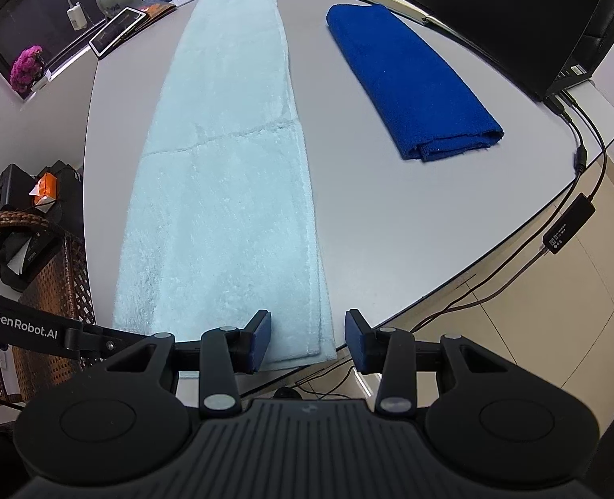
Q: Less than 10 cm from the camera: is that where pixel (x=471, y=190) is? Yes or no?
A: no
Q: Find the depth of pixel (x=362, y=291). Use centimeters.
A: 18.6
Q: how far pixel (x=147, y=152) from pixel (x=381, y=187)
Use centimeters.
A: 22.7
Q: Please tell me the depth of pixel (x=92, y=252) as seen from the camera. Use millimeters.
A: 227
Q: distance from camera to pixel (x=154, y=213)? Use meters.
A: 0.230
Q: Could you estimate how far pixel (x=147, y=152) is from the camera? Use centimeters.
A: 26.0
